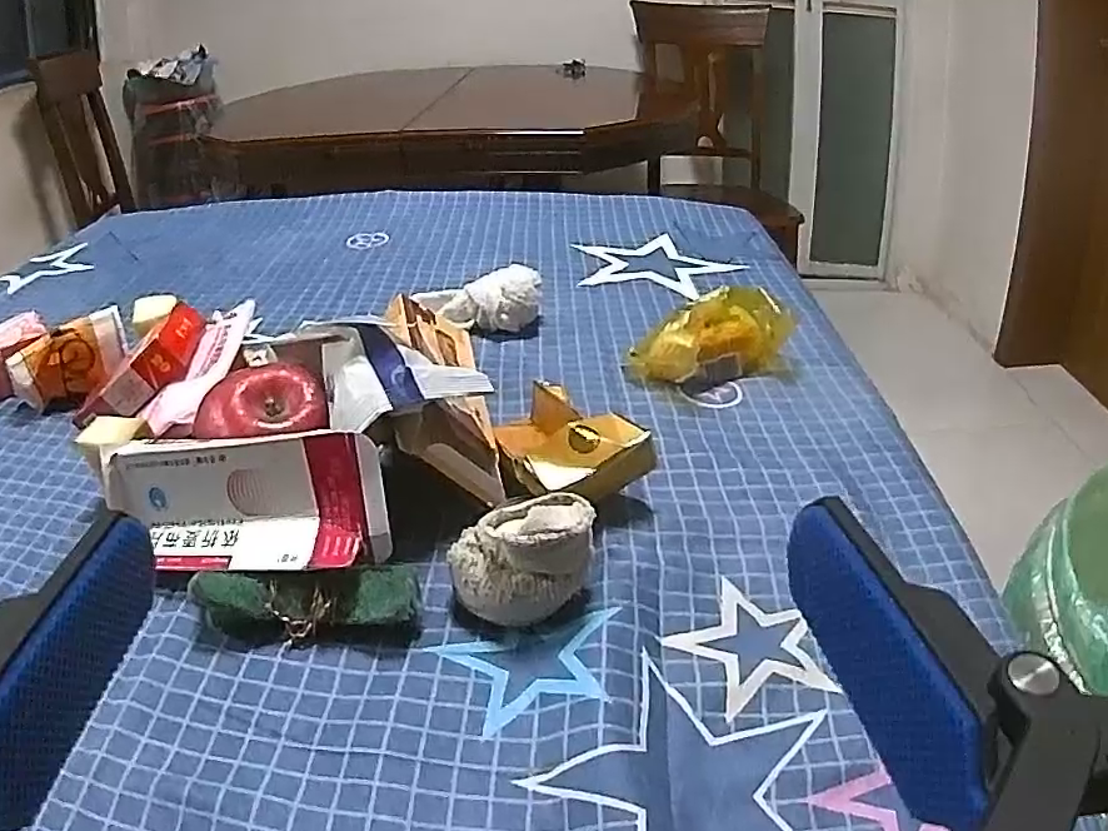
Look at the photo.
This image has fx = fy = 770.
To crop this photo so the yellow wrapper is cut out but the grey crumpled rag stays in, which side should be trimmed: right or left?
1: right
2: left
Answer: 1
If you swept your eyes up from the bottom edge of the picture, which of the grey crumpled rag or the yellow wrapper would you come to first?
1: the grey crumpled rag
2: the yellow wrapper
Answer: 1
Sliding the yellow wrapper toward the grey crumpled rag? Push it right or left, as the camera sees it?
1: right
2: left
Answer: 2
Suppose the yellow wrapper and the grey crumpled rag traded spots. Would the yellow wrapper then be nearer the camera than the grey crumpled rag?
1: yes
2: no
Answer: 1
